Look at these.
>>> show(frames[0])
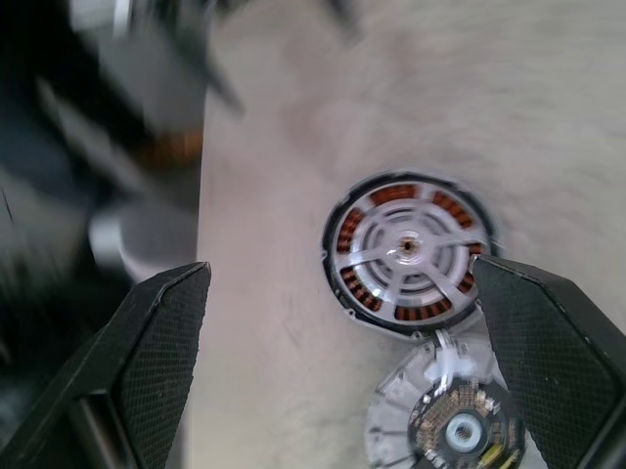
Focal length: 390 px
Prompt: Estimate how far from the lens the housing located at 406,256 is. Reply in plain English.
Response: Looks like 210 millimetres.

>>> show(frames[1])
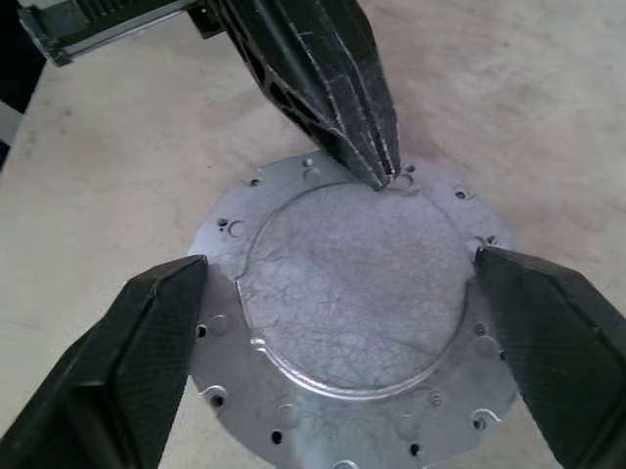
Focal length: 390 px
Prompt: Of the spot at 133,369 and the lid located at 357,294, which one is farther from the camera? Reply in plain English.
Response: Probably the lid located at 357,294.

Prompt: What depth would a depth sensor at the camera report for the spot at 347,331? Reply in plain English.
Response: Maybe 96 millimetres.

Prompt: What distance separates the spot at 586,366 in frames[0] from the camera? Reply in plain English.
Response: Roughly 62 millimetres.

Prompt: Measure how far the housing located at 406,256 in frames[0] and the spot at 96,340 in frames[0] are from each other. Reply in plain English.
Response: Roughly 170 millimetres.

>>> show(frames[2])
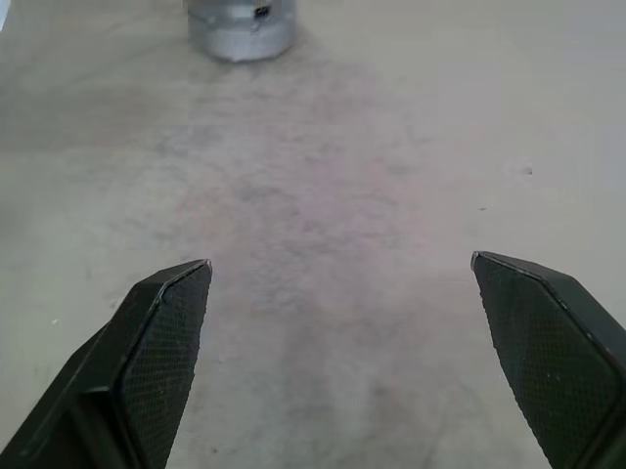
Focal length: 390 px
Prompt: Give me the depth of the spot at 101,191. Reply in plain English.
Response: Around 220 millimetres.

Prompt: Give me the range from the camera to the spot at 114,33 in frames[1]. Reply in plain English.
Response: Somewhere near 116 millimetres.

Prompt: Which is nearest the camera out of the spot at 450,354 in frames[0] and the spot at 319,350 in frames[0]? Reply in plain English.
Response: That's the spot at 450,354 in frames[0].

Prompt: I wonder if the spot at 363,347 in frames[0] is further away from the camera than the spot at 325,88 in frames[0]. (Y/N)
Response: N.

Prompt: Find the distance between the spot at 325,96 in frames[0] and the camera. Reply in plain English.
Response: Depth: 263 millimetres.

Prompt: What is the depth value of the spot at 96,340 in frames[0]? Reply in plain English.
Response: About 65 millimetres.

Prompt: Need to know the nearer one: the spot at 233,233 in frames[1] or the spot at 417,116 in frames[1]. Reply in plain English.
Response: Going with the spot at 233,233 in frames[1].

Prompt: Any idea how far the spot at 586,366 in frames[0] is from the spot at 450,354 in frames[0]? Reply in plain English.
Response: Estimated: 128 millimetres.

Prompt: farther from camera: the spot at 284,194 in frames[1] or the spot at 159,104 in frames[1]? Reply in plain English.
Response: The spot at 159,104 in frames[1] is the more distant one.

